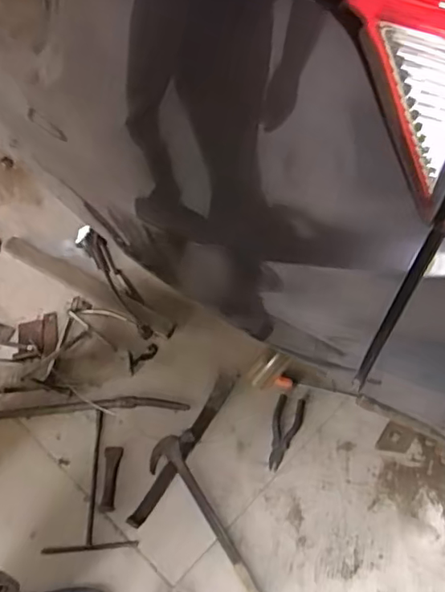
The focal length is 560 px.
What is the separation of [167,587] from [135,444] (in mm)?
306

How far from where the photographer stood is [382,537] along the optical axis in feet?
3.548

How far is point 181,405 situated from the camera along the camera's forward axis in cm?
127.7

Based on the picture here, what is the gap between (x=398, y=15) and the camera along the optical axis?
0.316m

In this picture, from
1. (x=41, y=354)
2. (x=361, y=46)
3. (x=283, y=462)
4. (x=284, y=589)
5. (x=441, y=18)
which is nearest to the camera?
(x=441, y=18)

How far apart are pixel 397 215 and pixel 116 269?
1122mm

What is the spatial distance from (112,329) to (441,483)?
33.25 inches

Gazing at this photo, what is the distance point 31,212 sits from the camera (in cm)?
161.9

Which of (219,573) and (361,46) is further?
(219,573)

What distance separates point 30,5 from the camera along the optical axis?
550mm

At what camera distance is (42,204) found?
5.499 ft

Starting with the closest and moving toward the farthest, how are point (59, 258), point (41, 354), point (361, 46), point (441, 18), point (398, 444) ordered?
point (441, 18)
point (361, 46)
point (398, 444)
point (41, 354)
point (59, 258)

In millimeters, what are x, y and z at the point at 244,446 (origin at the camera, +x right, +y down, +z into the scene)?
(52, 336, 1203)

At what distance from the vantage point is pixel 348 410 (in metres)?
1.227

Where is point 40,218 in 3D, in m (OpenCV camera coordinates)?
(-0.483, -0.200, 1.600)

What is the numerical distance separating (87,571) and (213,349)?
1.778ft

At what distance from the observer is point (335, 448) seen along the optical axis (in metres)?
1.190

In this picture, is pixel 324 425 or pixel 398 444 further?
pixel 324 425

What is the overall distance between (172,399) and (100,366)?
18.9 cm

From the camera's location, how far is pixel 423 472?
3.728 ft

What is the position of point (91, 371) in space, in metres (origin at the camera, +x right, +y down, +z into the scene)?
(-0.296, 0.183, 1.325)

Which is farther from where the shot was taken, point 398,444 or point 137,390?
point 137,390

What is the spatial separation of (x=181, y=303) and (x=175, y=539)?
54.9cm
